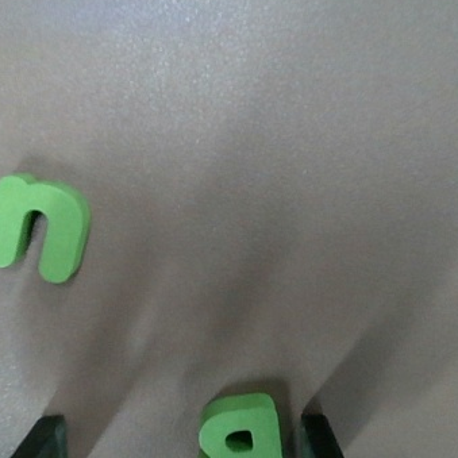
(1) Hey, is the small green foam letter near (22, 195) within 5 centimetres of your fingertips right now?
Solution: No
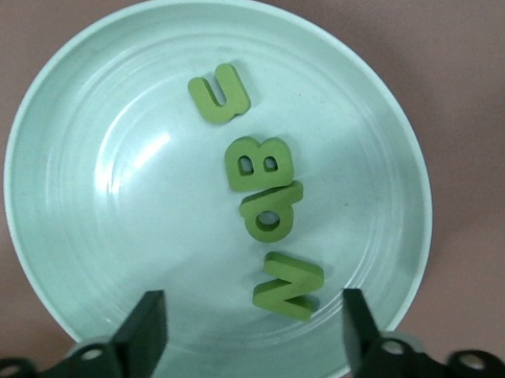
(2) Hey, is the pale green plate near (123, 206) within 4.8 centimetres of your fingertips right now?
Solution: No
